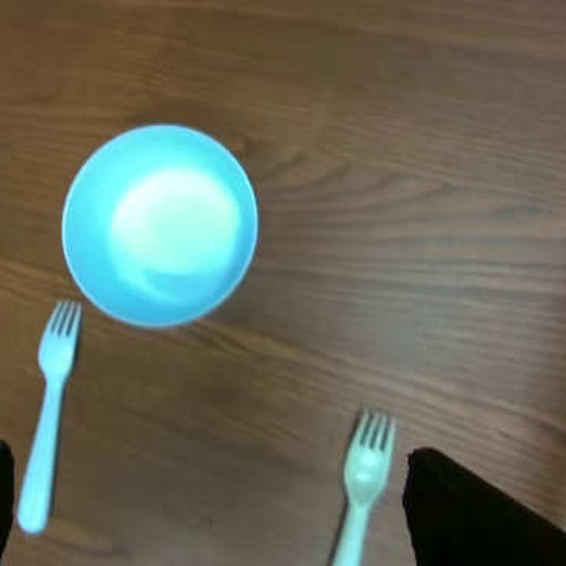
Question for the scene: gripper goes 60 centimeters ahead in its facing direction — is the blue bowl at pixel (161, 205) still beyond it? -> No
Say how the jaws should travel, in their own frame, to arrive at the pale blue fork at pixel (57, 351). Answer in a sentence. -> Shift 10.6 centimeters to the left, 12.1 centimeters down and 22.0 centimeters forward.
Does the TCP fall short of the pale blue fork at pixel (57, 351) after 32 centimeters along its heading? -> No
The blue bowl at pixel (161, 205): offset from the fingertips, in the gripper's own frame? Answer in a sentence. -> Shift 3.6 centimeters to the left, 3.3 centimeters down and 26.7 centimeters forward.
